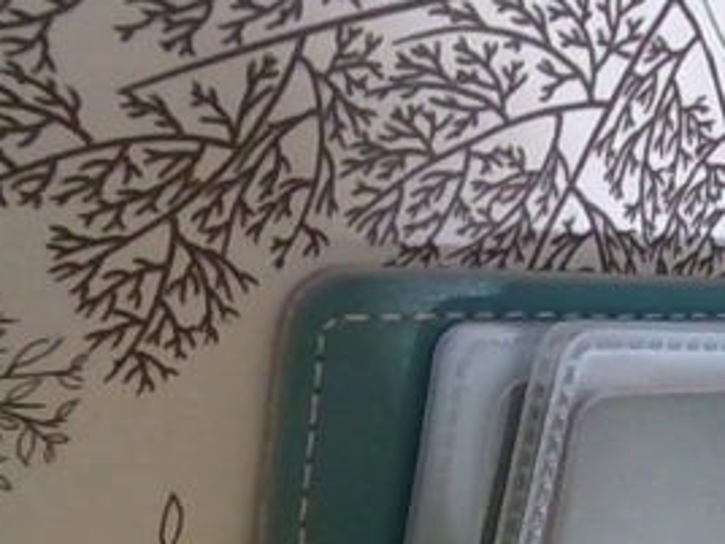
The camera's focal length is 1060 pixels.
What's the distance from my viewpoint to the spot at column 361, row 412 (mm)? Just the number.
87
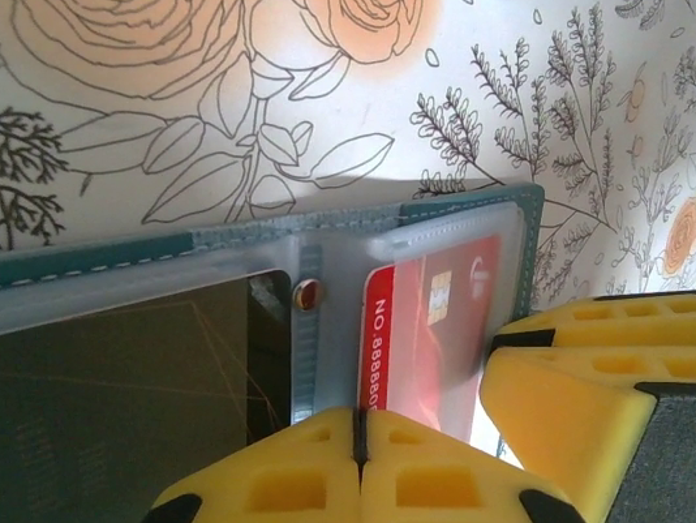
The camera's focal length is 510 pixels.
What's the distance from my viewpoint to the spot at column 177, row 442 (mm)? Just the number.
78
